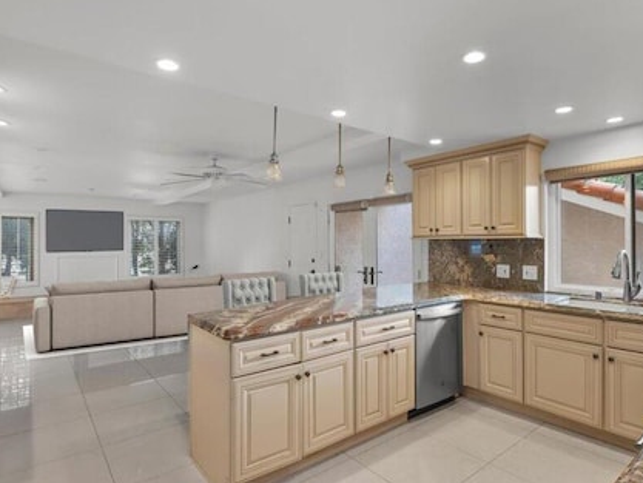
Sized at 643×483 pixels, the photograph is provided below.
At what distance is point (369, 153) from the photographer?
4.79 metres

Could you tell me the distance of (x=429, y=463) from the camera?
2415 mm

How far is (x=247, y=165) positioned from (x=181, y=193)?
253 cm

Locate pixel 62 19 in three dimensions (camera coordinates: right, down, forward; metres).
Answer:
(-1.16, -1.00, 1.90)

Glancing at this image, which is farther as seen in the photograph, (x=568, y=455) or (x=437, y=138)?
(x=437, y=138)

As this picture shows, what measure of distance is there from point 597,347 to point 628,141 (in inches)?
68.6

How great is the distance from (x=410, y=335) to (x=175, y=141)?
3295 mm

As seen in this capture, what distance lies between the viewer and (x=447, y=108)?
2919 millimetres

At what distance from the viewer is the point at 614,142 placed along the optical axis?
10.5ft

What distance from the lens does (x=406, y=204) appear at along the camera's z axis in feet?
16.8

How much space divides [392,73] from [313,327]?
5.18ft

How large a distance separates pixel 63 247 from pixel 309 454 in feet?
29.0

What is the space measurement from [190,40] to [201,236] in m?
9.14

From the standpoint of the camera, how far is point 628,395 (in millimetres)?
2441

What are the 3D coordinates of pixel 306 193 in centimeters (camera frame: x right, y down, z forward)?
(-23, -80, 675)

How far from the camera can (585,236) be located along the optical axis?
3480mm

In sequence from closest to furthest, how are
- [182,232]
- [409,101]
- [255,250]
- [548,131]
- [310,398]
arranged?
1. [310,398]
2. [409,101]
3. [548,131]
4. [255,250]
5. [182,232]

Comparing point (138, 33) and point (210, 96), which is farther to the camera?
point (210, 96)

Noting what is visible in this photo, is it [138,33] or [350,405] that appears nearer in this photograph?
[138,33]

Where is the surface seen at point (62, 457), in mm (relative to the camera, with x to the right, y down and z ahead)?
(-1617, 1359, 2617)

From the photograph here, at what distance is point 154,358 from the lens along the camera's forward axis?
15.7 ft

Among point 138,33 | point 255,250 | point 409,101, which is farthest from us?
point 255,250

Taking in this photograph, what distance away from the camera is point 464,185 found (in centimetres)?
384
